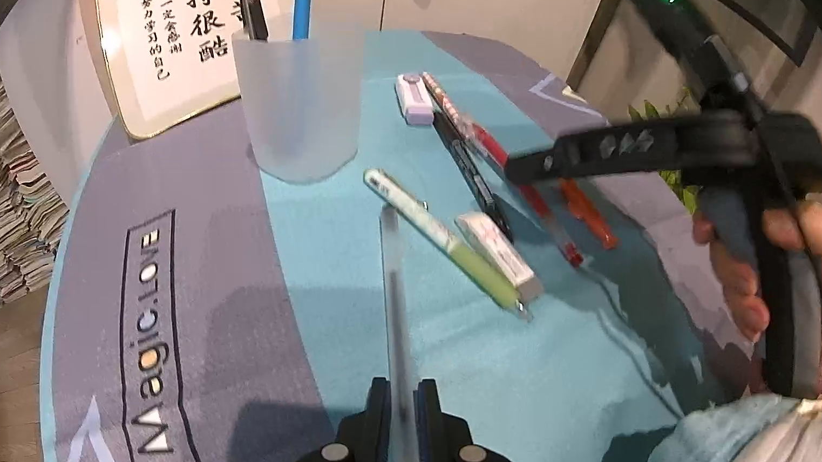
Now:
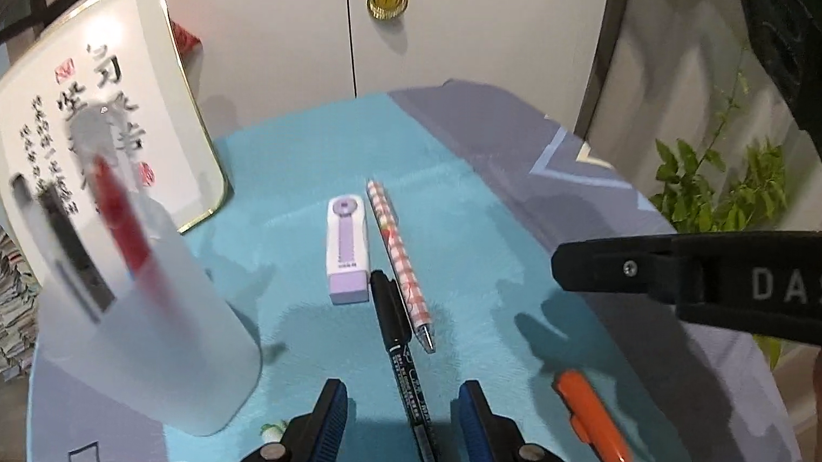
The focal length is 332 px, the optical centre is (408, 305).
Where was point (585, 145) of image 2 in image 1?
[568, 88]
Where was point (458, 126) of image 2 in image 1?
[476, 58]
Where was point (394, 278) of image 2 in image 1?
[448, 116]
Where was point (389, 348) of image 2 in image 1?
[450, 144]
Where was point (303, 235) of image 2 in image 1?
[377, 92]
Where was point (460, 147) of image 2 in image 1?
[479, 68]
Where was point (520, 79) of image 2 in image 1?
[518, 43]
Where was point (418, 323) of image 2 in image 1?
[467, 135]
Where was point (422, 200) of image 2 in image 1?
[457, 88]
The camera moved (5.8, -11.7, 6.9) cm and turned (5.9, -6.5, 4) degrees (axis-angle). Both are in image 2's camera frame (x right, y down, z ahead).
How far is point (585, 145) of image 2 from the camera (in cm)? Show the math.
In image 1: (568, 88)
Lens distortion: too large to triangulate
Depth by eye ≈ 27.7 cm
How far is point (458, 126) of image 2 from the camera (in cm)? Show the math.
In image 1: (476, 58)
Lens distortion: too large to triangulate
Depth by eye ≈ 28.6 cm
